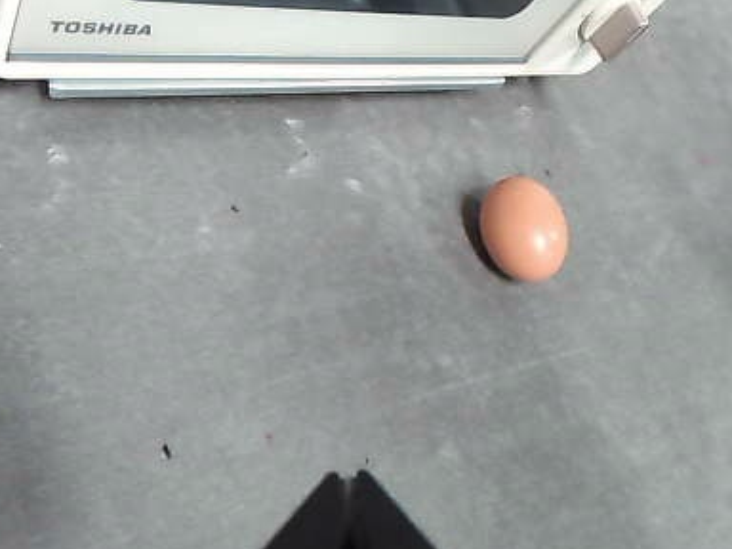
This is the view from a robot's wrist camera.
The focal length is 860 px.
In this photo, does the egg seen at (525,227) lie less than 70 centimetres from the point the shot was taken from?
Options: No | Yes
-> Yes
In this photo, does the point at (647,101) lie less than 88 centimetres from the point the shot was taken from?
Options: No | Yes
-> Yes
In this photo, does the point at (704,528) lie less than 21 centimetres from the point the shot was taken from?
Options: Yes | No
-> No
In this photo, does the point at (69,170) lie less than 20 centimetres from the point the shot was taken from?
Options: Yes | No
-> No
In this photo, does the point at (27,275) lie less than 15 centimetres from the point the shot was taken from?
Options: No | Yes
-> No
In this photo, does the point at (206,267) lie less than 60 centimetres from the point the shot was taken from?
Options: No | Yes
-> Yes
